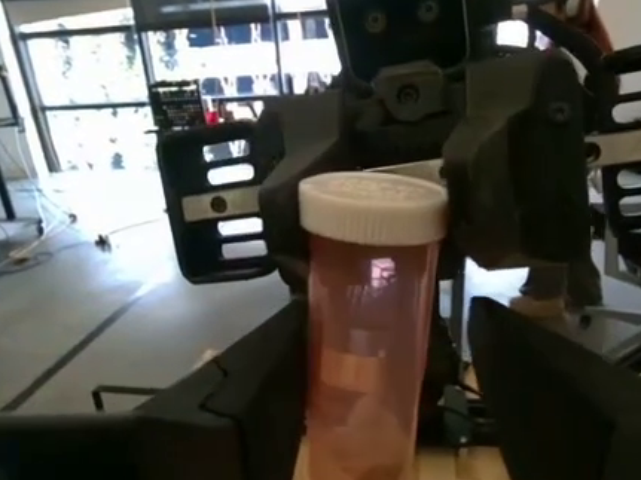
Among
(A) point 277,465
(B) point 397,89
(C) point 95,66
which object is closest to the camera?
(A) point 277,465

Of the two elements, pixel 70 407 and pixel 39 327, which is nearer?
pixel 70 407

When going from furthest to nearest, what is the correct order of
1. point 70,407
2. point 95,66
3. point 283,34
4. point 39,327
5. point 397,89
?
point 95,66 > point 283,34 > point 39,327 > point 70,407 > point 397,89

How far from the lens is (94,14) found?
447.0 cm

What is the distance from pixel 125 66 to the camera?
456.1cm

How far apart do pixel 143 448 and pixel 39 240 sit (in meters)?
4.610

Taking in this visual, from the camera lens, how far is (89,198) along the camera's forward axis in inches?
192.87

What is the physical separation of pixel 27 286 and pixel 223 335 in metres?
1.728

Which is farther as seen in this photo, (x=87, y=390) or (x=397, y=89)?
(x=87, y=390)

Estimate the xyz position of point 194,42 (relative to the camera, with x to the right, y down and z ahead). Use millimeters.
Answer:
(-1144, -1800, 4414)

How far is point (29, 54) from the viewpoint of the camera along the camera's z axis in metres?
4.646

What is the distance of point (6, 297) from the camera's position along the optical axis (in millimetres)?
3271

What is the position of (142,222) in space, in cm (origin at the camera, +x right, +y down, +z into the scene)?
(-161.6, -16.3, 445.9)

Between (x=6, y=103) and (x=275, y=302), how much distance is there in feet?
10.444

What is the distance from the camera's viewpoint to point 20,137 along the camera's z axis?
444.4 cm

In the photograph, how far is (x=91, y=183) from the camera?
4952 mm

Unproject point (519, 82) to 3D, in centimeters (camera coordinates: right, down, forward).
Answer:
(5.5, -4.4, 13.0)

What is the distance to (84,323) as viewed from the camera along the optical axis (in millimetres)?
2866

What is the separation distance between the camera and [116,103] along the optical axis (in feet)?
15.366

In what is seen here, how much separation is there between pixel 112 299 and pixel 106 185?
7.201ft

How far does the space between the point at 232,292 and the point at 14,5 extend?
3659mm

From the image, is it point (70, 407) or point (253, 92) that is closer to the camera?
point (70, 407)

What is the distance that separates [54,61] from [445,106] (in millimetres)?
5400
